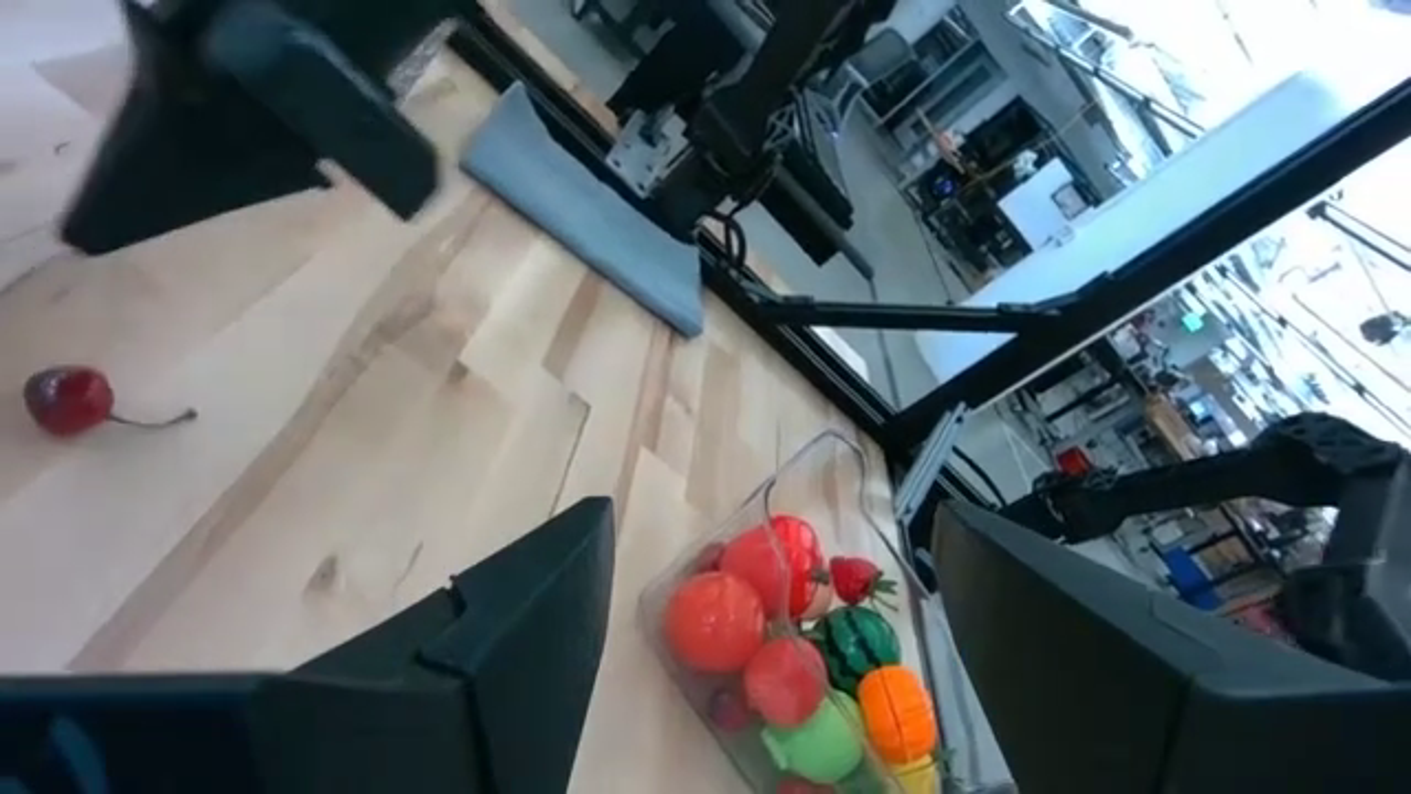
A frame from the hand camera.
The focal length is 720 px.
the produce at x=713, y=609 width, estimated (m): 0.054
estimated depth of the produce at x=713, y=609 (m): 0.381
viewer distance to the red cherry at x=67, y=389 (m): 0.236
